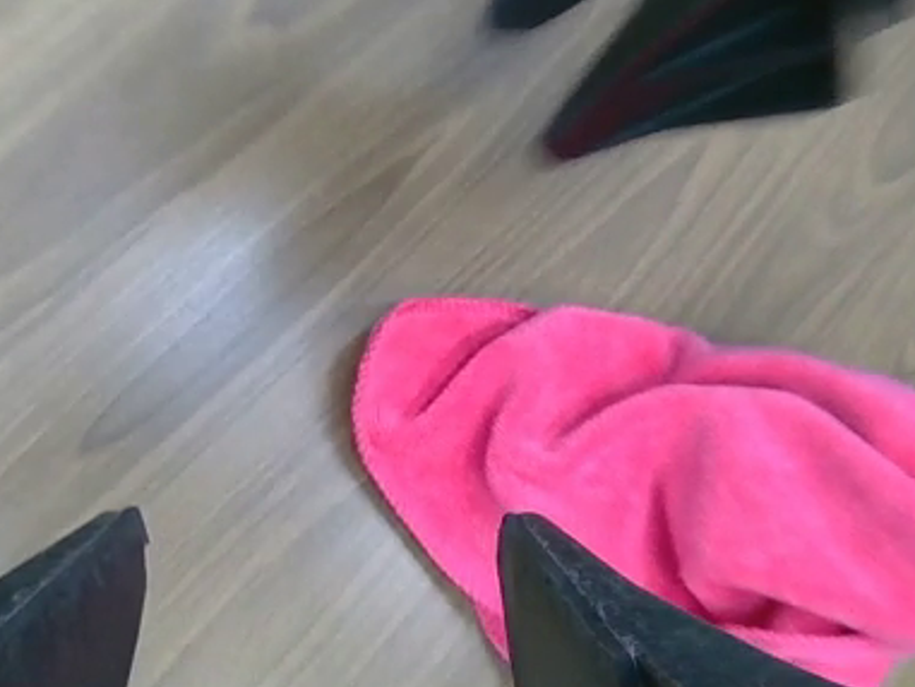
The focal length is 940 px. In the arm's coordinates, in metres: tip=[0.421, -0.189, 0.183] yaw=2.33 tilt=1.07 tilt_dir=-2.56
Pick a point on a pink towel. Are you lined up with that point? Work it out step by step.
Pink towel: at (791, 496)
Where the gripper would land if lowered vertically: (184, 549)
Error right in the picture ~ 0.180 m
Error up in the picture ~ 0.015 m
Picture right, in the arm's axes = (cos(yaw), sin(yaw)) = (cos(2.33), sin(2.33)) = (-0.688, 0.725)
Picture up, in the arm's axes = (-sin(yaw), cos(yaw)) = (-0.725, -0.688)
Move = error right * picture right + error up * picture up = 0.180 * (-0.688, 0.725) + 0.015 * (-0.725, -0.688) = (-0.135, 0.120) m
Goal = tip + move = (0.421, -0.189) + (-0.135, 0.120) = (0.286, -0.069) m
Distance to move = sqrt((-0.135)**2 + 0.120**2) = 0.181 m
Lined up (within 0.02 m)? 0.181 >= 0.02, so no
